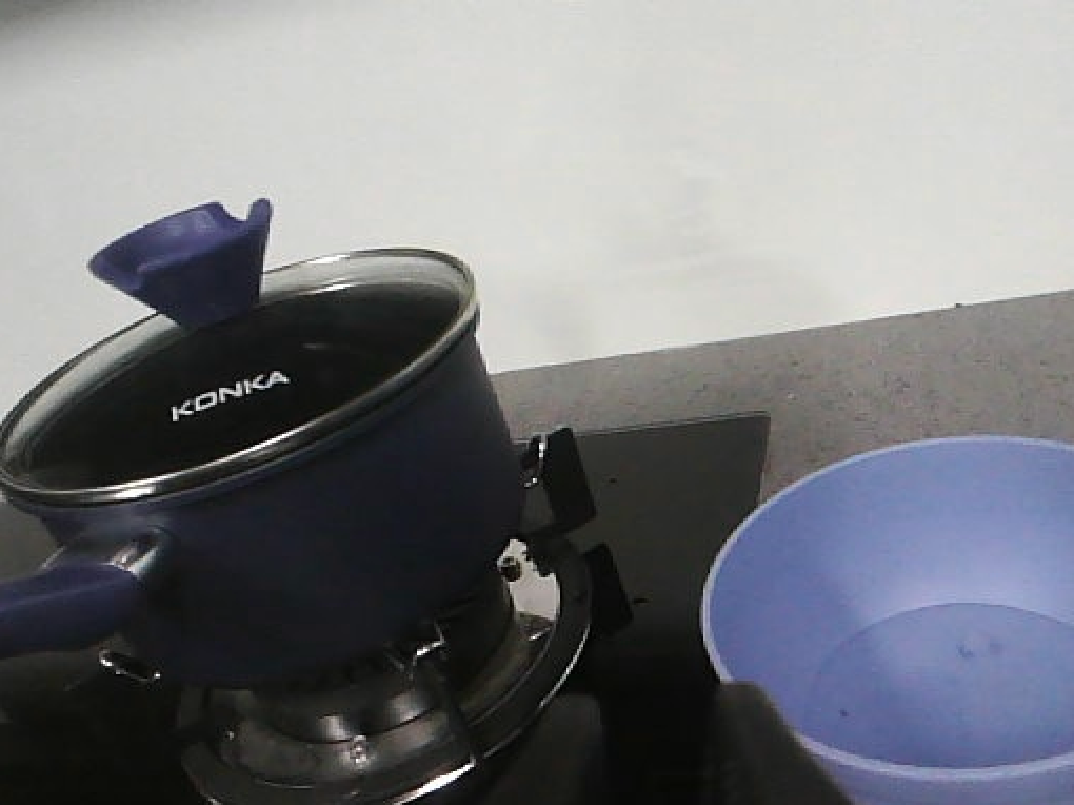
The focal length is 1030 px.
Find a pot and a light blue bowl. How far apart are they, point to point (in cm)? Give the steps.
Pot: at (270, 473), depth ≈ 30.1 cm
Light blue bowl: at (986, 622), depth ≈ 36.7 cm
Difference across the image ≈ 23.5 cm
Depth difference = 36.7 - 30.1 = 6.6 cm
Total distance = √(difference across the image² + depth difference²) = √(23.5² + 6.6²) = 24.4 cm
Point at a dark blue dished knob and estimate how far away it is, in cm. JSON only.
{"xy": [192, 264], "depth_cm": 34.5}
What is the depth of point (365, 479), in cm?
31.9
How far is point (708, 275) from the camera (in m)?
0.616
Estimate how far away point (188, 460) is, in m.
0.307
